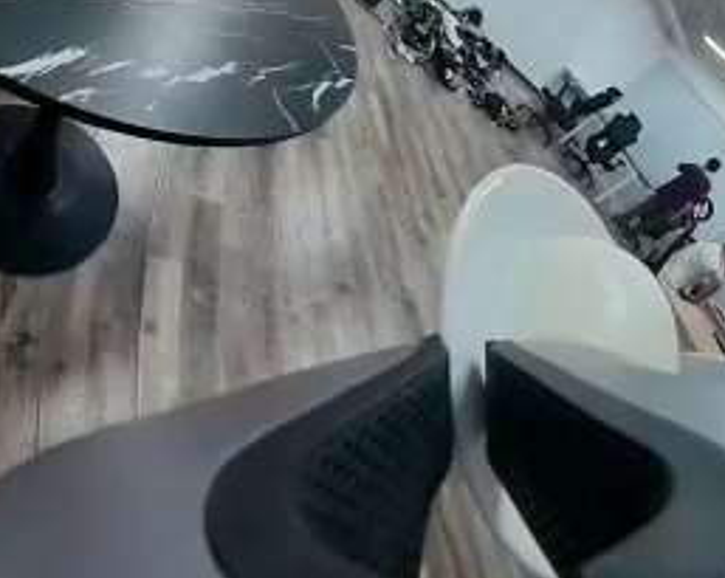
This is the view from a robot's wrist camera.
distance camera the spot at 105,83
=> 0.33 m
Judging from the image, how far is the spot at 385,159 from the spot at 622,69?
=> 6.31 m
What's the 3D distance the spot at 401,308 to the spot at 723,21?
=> 7.14 m
